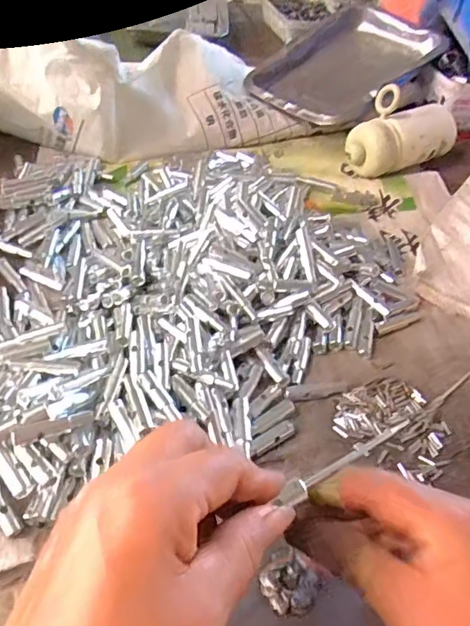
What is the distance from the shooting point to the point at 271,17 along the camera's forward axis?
0.982 meters

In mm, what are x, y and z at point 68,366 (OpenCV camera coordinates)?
(-126, 41, 392)

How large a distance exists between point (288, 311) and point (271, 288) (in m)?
0.025

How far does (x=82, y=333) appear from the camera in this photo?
0.426 m

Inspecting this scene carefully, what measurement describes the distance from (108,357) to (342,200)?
34.9 centimetres

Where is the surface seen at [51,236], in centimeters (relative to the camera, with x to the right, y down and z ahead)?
(-18.4, -7.7, 51.8)

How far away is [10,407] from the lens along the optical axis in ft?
1.171

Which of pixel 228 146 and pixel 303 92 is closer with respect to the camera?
pixel 228 146

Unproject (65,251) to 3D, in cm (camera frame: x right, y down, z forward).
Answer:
(-17.0, -6.1, 51.7)

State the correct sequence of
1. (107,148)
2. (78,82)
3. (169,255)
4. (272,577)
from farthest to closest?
(107,148), (78,82), (169,255), (272,577)

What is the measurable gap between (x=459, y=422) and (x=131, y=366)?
260 millimetres

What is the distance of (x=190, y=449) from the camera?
0.226m

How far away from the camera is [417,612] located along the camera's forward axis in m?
0.227

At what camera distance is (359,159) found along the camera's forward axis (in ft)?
2.057

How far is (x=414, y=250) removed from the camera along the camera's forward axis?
556 millimetres

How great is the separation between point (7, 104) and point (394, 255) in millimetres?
475

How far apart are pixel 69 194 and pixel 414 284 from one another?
38.1 cm

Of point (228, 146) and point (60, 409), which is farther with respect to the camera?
point (228, 146)

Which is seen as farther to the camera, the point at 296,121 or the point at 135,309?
the point at 296,121

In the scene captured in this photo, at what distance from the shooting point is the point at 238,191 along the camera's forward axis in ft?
1.725

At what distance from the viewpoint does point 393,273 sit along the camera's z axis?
535 millimetres

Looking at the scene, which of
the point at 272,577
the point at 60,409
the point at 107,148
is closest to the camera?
the point at 272,577

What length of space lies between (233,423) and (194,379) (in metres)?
0.044
